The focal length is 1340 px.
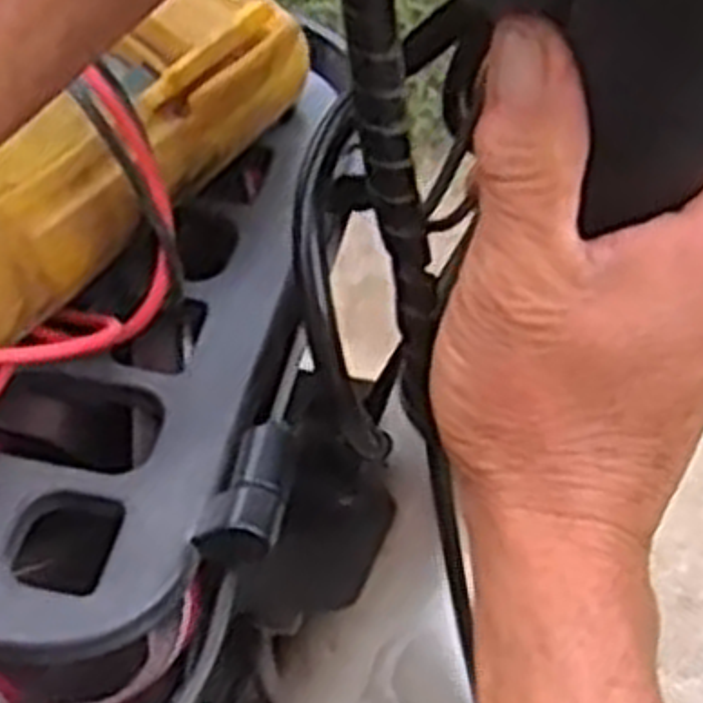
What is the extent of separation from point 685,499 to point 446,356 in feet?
3.580

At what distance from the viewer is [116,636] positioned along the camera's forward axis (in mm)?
325

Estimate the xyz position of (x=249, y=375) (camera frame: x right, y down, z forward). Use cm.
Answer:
(-2.8, 0.7, 37.9)

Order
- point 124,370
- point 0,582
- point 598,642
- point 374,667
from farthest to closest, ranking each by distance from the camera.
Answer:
point 374,667, point 124,370, point 0,582, point 598,642

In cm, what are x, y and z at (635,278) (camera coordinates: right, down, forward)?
(6.7, -1.7, 31.2)

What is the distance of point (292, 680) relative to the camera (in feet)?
1.632

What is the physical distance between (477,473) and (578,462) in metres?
0.026

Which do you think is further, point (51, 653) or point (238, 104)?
point (238, 104)

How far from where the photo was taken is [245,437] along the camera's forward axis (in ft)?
1.174

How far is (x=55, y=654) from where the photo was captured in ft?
1.055

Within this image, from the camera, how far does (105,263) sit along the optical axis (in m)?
0.380

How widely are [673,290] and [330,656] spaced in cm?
23.2

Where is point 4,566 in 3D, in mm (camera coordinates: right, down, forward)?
(-83, 52, 332)

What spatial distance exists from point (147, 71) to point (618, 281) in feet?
0.538

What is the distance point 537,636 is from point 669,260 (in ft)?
0.307

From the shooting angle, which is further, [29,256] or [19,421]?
[19,421]

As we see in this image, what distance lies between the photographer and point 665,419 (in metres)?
0.320

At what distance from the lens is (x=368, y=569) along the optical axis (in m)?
0.439

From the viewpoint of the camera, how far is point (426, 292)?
35.0 cm

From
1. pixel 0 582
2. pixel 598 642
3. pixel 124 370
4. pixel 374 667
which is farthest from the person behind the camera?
pixel 374 667

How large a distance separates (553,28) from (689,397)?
9.4cm

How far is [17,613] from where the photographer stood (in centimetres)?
32.3
